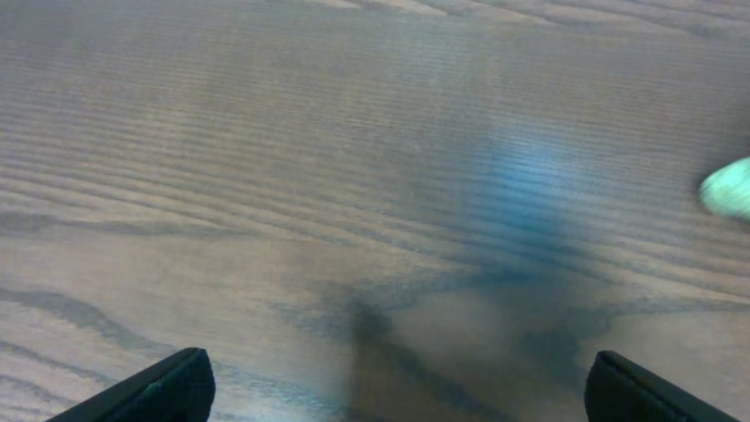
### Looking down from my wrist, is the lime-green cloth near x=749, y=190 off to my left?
Nope

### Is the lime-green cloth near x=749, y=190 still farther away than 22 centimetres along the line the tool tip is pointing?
Nope

